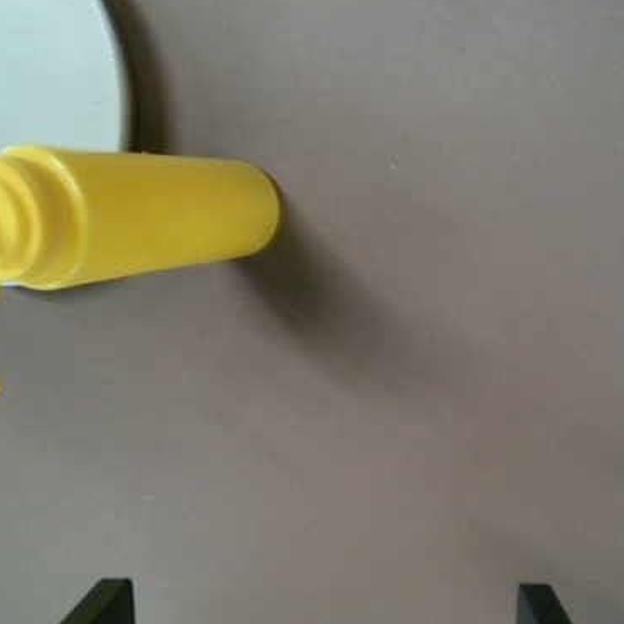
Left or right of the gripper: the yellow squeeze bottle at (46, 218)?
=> left
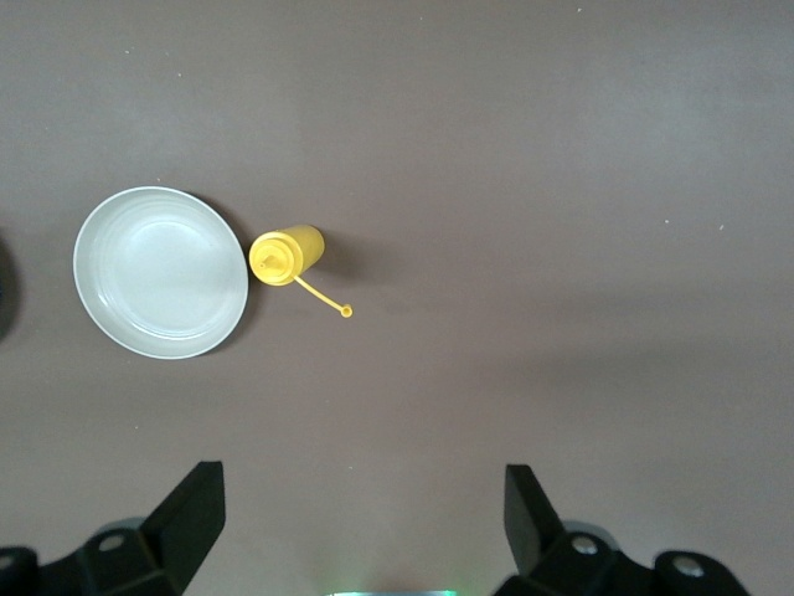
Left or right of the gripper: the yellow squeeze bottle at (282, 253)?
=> left
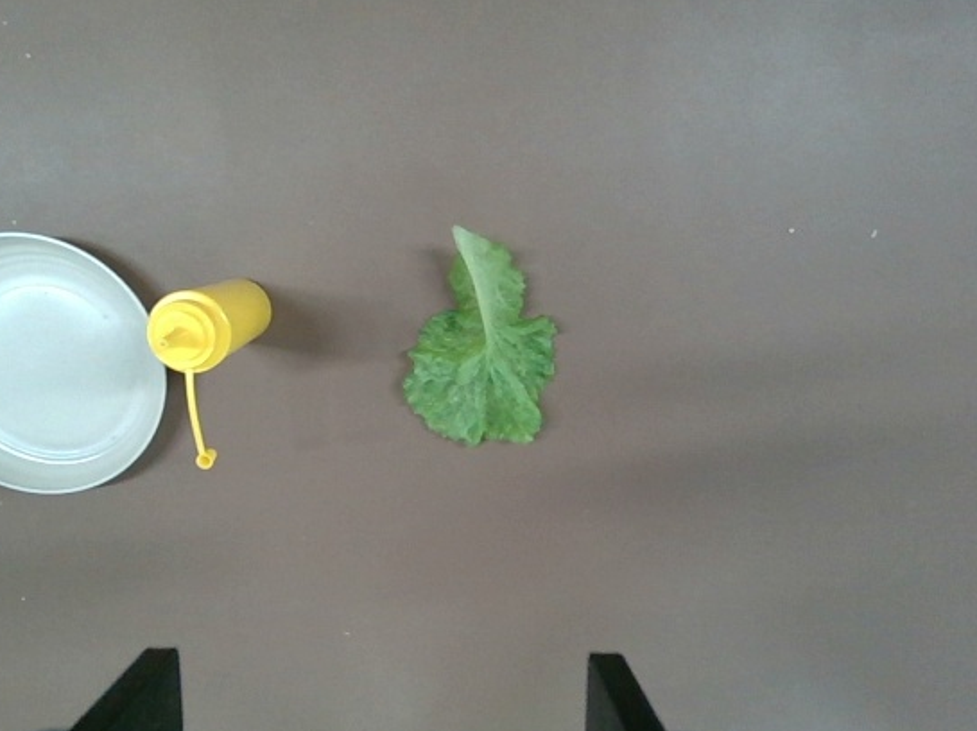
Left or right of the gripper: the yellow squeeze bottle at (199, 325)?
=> left
